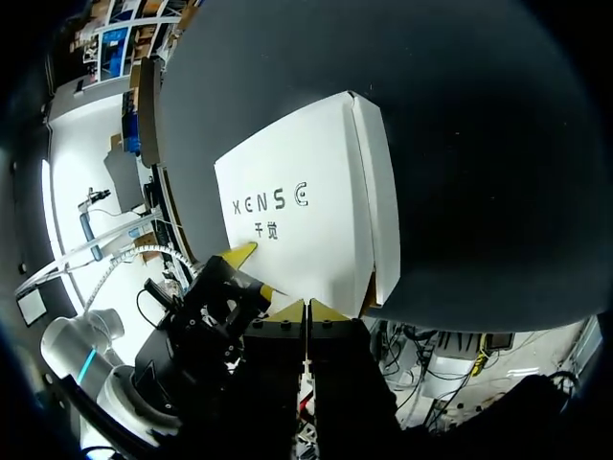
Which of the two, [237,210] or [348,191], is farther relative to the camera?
[237,210]

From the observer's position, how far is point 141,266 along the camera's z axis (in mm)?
1976

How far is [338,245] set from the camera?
125 mm

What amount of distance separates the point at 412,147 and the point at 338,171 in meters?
0.06

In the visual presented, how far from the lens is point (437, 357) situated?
0.60 metres

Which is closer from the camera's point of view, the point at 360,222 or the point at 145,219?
the point at 360,222

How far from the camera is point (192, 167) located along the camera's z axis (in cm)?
37.8

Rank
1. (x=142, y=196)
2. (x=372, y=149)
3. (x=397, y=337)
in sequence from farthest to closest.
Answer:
(x=142, y=196), (x=397, y=337), (x=372, y=149)

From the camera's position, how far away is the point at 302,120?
0.388ft

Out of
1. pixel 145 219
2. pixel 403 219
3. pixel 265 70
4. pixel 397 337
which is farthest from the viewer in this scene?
pixel 145 219

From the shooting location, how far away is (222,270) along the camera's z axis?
0.589 ft

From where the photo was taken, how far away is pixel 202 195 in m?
0.38

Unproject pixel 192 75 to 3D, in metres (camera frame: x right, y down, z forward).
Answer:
(-0.248, -0.333, 0.282)

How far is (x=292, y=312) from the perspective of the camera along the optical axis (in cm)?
9.4

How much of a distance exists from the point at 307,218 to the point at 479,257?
0.13m

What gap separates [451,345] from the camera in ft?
1.99

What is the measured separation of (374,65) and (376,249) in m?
0.14

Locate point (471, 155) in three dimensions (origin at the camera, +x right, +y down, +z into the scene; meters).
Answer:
(0.105, -0.048, 0.092)

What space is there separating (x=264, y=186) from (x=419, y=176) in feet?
0.38

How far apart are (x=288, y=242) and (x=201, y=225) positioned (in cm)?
37.8

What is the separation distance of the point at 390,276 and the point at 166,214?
1371 mm

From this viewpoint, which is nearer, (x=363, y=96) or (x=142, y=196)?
(x=363, y=96)

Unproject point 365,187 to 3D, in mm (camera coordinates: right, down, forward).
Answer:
(33, -25, 112)
